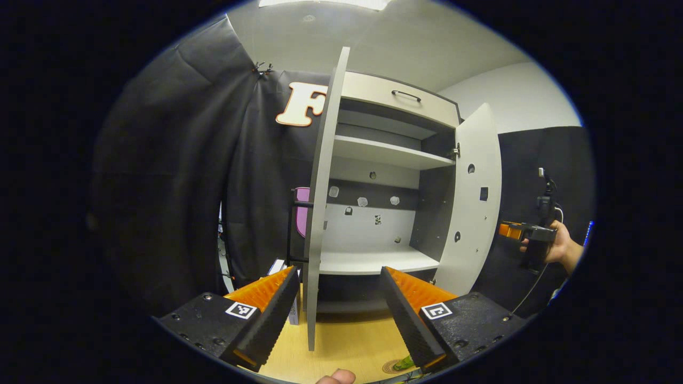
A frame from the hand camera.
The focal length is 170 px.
camera range to point [276, 144]: 74 cm
point [302, 130] camera depth: 75 cm
camera range to point [204, 210]: 50 cm
depth reading for point [317, 94]: 74 cm
